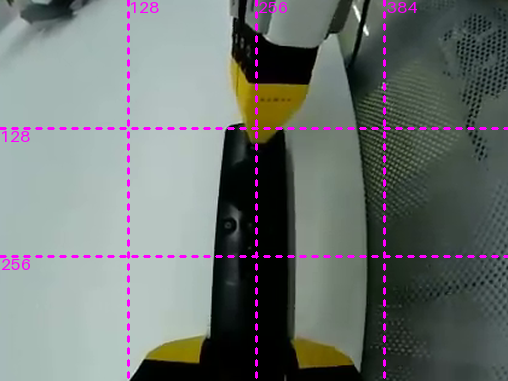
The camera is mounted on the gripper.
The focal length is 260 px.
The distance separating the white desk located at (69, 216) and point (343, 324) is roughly nineteen centimetres.
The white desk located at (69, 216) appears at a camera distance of fifteen centimetres.
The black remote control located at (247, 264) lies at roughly twelve centimetres from the camera.
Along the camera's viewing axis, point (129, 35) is twenty-three centimetres out.
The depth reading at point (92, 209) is fifteen centimetres.
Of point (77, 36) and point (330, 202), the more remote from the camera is point (77, 36).
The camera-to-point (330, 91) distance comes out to nineteen centimetres.
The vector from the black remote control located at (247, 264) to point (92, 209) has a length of eleven centimetres.
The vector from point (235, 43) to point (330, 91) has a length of ten centimetres.
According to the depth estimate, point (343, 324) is twelve centimetres from the camera.
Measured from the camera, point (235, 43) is eleven centimetres away.
